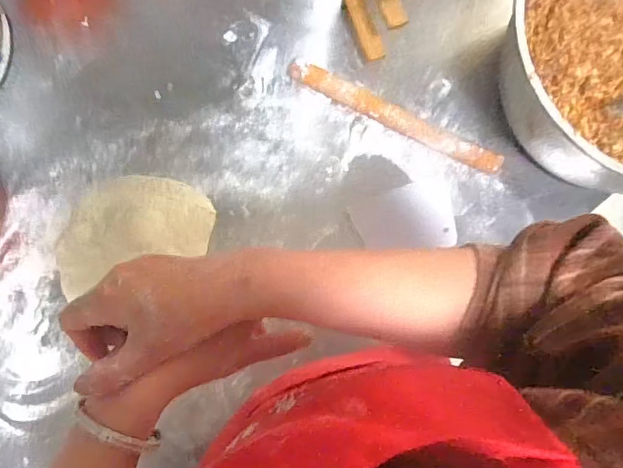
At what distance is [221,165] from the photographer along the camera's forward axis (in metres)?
0.64

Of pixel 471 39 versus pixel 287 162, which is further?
pixel 471 39

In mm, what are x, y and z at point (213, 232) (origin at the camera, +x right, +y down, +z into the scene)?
(-132, 1, 616)

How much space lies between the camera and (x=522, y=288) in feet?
0.87

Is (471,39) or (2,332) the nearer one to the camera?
(2,332)

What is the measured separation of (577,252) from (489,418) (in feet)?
0.37

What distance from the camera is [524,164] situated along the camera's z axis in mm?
682

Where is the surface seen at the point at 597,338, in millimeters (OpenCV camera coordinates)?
(124, 48, 223)

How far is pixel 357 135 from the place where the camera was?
2.204 feet

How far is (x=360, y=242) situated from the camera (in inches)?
24.64

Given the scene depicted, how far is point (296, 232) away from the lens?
62.9cm

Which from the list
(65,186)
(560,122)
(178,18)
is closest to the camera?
(560,122)

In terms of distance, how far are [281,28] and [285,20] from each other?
0.01 m

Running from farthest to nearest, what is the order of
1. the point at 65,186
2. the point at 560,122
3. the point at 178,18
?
the point at 178,18 → the point at 65,186 → the point at 560,122

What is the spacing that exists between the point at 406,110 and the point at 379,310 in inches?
17.16

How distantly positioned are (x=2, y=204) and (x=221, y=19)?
0.39m

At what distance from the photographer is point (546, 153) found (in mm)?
628

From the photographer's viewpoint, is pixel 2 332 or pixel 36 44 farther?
pixel 36 44

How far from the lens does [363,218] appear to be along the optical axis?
636 millimetres

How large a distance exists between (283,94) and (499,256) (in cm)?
46.2

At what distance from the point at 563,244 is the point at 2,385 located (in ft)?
2.05

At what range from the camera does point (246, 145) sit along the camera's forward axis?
2.142ft

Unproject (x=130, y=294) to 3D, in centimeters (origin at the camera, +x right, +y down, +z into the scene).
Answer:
(-10.6, 3.6, 26.2)
